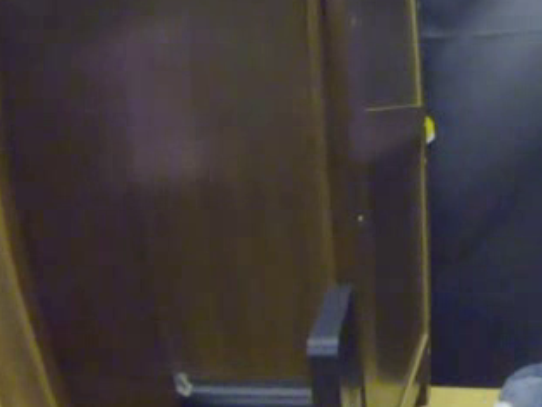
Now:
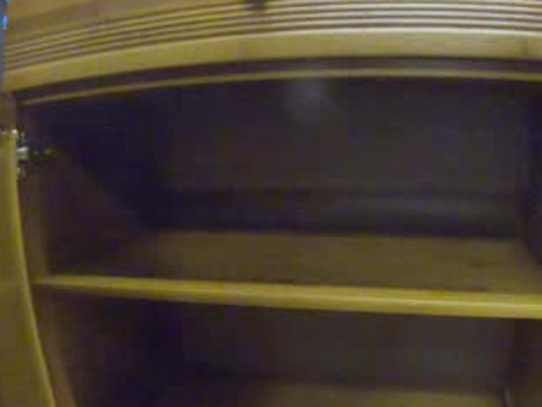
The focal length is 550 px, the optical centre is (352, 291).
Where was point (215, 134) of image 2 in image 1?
hidden
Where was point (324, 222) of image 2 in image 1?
hidden
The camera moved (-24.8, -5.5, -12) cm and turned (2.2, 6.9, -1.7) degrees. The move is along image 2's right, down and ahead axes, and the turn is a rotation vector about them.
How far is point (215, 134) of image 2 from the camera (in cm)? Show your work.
In image 1: hidden, so can't triangulate
Estimated depth ~ 82.6 cm
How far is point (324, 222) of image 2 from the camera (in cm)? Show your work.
In image 1: hidden, so can't triangulate
Estimated depth ~ 85.3 cm
